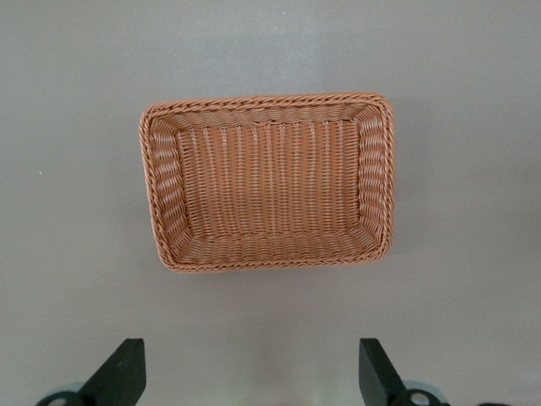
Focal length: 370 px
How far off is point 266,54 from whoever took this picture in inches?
Around 20.7 inches
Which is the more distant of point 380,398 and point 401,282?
Point 401,282
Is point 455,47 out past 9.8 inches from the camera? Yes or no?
Yes
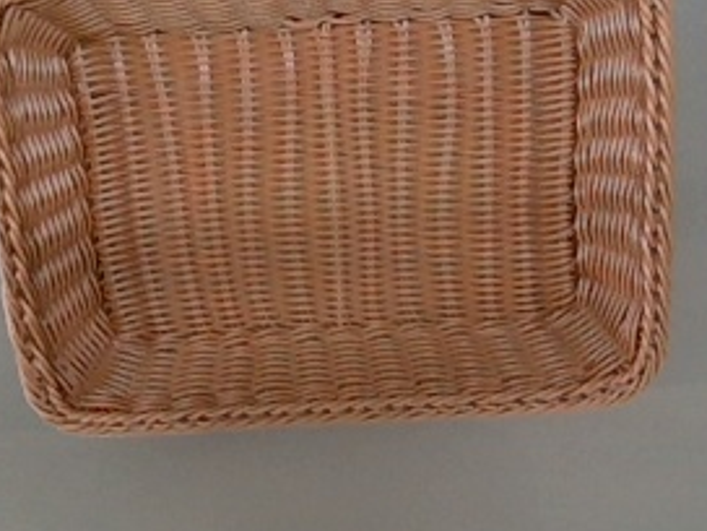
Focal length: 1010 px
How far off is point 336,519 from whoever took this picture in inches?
Around 24.4 inches
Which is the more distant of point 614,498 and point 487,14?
Point 614,498
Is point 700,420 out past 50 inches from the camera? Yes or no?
No
